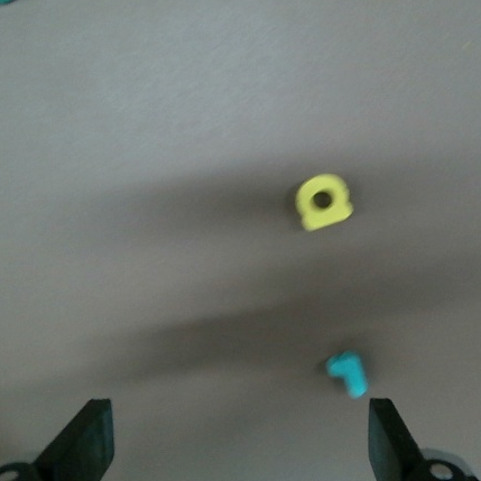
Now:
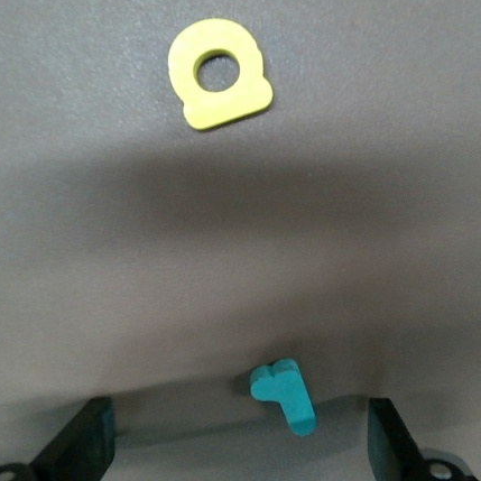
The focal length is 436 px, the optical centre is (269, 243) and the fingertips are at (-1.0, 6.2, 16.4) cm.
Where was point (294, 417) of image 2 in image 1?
[354, 386]
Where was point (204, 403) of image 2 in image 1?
[299, 376]
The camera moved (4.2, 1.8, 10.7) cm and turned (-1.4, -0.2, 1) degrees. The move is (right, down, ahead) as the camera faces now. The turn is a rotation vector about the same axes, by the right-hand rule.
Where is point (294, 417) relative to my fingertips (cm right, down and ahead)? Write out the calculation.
In image 1: (354, 386)
Lens distortion: small
Without the rotation = (354, 386) rotated by (1.4, 0.2, -1) degrees = (357, 373)
Shift in x = 357 - 294 = 63 px
Pixels from centre = 357 - 269 = 88 px
Depth = (focal length * move right - pixels from centre * move ahead) / shift = (436 * 4.2 - 88 * 10.7) / 63 = (1831.2 - 941.6) / 63 = 889.6 / 63 = 14.1 cm
Right of the camera = (x - centre x) * depth / focal length = (294 - 269) * 14.1 / 436 = 0.8 cm
Down from the camera = (y - centre y) * depth / focal length = (417 - 243) * 14.1 / 436 = 5.6 cm
Offset = (right, down, depth) - fingertips = (0.8, 5.6, 14.1) - (-1.0, 6.2, 16.4) = (1.8, -0.6, -2.3) cm
Would closing now pinch that exact spot? yes
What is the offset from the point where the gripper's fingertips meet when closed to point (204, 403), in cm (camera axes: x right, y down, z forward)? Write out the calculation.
In image 1: (299, 376)
Lens distortion: small
Without the rotation = (299, 376) rotated by (1.4, 0.2, -1) degrees = (303, 364)
Shift in x = 303 - 204 = 99 px
Pixels from centre = 303 - 269 = 34 px
Depth = (focal length * move right - pixels from centre * move ahead) / shift = (436 * 4.2 - 34 * 10.7) / 99 = (1831.2 - 363.8) / 99 = 1467.4 / 99 = 14.8 cm
Right of the camera = (x - centre x) * depth / focal length = (204 - 269) * 14.8 / 436 = -2.2 cm
Down from the camera = (y - centre y) * depth / focal length = (403 - 243) * 14.8 / 436 = 5.4 cm
Offset = (right, down, depth) - fingertips = (-2.2, 5.4, 14.8) - (-1.0, 6.2, 16.4) = (-1.2, -0.8, -1.6) cm
Would closing now pinch that exact spot? yes
